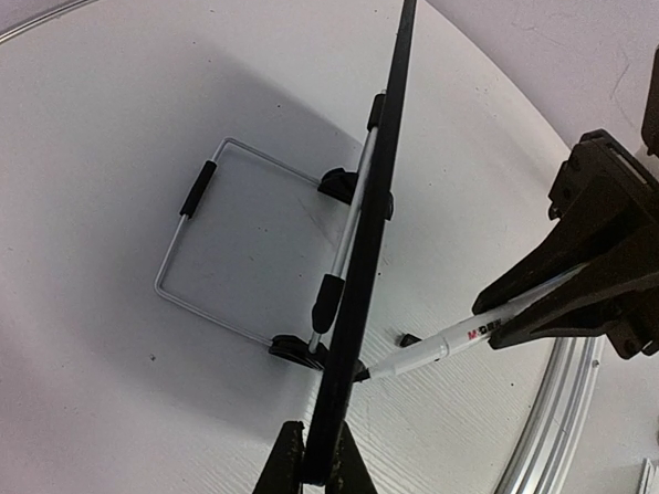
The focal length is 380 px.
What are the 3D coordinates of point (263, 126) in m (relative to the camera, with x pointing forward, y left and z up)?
(0.352, 0.064, 0.118)

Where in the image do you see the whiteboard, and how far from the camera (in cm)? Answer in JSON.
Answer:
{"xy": [377, 193], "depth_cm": 8.6}

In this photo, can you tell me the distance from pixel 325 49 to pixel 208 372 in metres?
0.403

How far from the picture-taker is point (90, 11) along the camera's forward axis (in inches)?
12.55

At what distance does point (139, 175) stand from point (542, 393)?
1.592ft

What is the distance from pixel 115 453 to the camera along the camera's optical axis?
0.202 meters

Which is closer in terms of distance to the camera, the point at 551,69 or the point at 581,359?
the point at 581,359

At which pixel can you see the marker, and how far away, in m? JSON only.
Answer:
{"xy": [438, 343], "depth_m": 0.130}

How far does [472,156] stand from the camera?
48.1 centimetres

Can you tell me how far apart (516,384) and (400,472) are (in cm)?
17.8

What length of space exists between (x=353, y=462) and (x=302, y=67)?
0.424 metres

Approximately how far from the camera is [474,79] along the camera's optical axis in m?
0.583

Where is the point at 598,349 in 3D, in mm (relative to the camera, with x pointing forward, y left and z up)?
(440, -393, -150)

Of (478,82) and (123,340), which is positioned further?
(478,82)

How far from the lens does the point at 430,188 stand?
41.8 cm

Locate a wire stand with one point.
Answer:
[198, 188]

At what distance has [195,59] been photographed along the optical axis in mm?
350

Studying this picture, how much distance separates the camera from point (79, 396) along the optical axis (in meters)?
0.205

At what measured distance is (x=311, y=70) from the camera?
0.413 metres

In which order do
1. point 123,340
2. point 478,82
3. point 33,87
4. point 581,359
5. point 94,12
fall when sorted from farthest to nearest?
1. point 478,82
2. point 581,359
3. point 94,12
4. point 33,87
5. point 123,340
